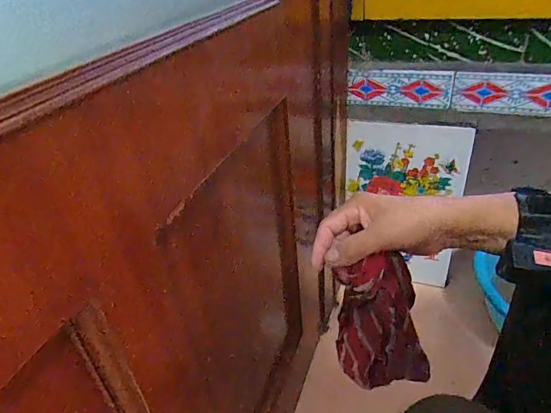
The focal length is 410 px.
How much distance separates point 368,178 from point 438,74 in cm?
24.5

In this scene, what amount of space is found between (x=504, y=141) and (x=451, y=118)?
0.098 metres

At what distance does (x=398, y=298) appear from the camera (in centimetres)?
37.5

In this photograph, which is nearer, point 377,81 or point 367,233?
point 367,233

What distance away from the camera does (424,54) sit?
2.297 ft

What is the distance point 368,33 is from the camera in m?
0.720

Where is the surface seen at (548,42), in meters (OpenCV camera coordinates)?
(0.422, -0.253, 0.636)

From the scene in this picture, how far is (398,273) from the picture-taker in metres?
0.381

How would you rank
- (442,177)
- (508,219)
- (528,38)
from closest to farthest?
1. (508,219)
2. (528,38)
3. (442,177)

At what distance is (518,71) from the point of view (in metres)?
0.665

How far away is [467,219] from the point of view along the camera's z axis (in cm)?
35.8

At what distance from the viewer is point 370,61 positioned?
0.758 meters

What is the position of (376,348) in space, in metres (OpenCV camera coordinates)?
(0.091, 0.127, 0.370)

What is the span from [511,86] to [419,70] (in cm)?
14.8

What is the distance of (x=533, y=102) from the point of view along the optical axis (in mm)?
676

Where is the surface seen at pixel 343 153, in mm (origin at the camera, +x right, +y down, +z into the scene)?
(139, -109, 838)

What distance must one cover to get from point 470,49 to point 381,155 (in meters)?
0.241

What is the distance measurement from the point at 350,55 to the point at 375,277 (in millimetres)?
526

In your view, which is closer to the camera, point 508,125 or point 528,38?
point 528,38

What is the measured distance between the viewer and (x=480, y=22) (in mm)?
656

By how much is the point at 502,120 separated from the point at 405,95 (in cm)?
16.8

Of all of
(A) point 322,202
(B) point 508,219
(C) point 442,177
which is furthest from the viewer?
(A) point 322,202
